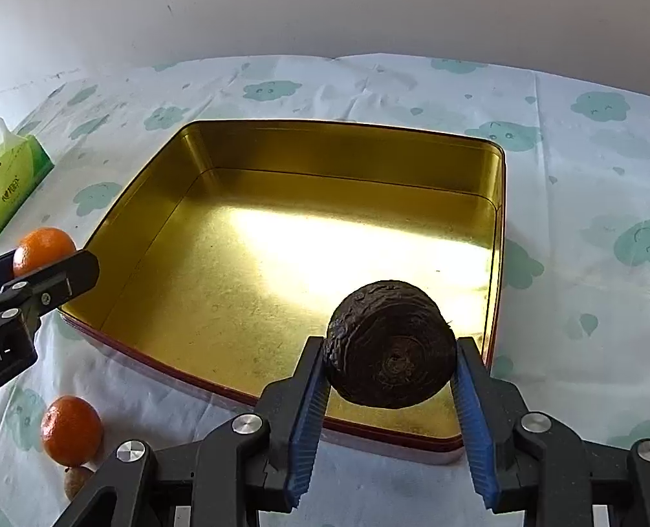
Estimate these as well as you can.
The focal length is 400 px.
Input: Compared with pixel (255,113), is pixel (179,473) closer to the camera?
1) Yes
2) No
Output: 1
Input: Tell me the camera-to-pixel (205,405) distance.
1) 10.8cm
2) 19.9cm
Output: 2
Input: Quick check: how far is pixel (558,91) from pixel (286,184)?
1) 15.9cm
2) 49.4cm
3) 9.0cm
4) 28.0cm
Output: 4
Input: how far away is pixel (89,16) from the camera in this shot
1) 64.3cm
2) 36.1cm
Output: 1
